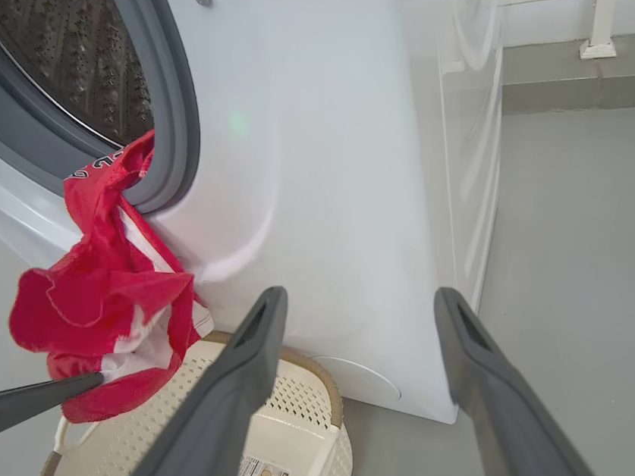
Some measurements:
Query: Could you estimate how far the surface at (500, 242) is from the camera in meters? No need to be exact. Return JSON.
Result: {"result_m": 0.54}
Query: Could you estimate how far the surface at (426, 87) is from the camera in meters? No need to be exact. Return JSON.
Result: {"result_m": 0.16}
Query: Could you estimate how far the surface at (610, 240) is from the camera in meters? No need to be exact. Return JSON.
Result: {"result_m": 0.48}
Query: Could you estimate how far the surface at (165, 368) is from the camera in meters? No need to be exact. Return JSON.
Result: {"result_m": 0.30}
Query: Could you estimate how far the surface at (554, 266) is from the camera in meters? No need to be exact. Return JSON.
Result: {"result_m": 0.48}
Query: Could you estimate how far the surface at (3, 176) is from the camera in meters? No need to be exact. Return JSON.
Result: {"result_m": 0.40}
